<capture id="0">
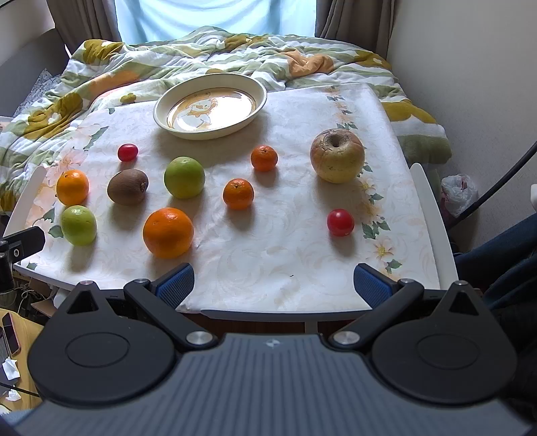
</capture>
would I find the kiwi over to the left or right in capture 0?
left
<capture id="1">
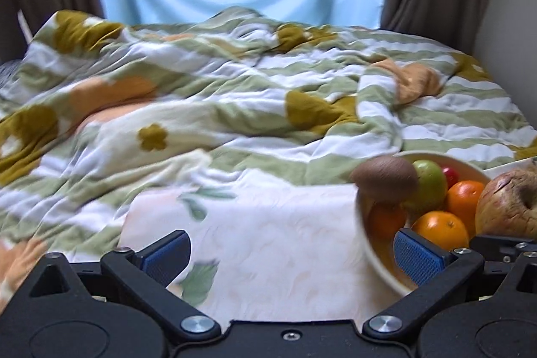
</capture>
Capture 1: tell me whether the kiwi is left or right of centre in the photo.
right
